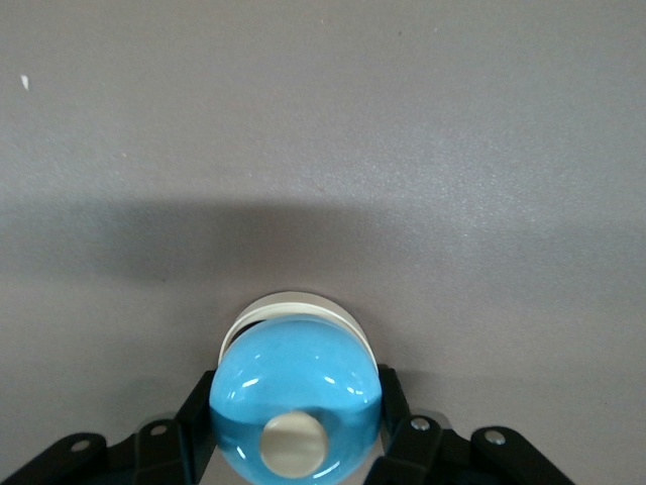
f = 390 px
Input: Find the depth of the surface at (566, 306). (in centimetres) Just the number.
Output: 15.1
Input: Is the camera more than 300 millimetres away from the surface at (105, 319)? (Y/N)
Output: N.
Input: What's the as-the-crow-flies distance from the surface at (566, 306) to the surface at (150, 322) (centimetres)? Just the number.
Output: 16.3
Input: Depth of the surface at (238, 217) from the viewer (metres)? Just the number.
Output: 0.150
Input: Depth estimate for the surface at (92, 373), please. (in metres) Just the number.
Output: 0.154
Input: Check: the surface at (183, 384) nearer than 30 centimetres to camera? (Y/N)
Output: Y.
